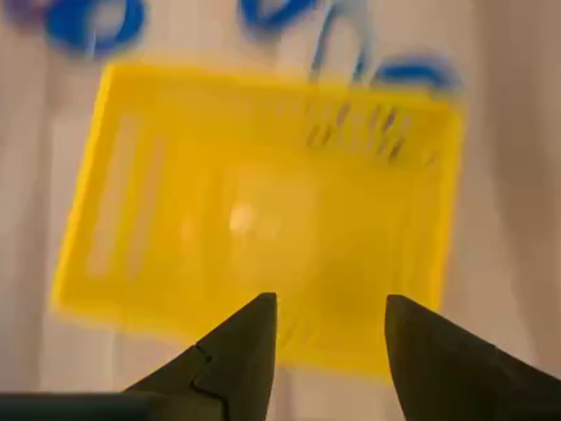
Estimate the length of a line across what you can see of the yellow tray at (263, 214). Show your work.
Physical size ≈ 15.1 cm
Edge pixels: (75, 192), (450, 241)
Apparent size = √((450 − 75)² + (241 − 192)²) = 378 px
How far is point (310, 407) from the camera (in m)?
0.212
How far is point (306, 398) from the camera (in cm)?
21.3
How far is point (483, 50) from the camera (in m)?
0.223
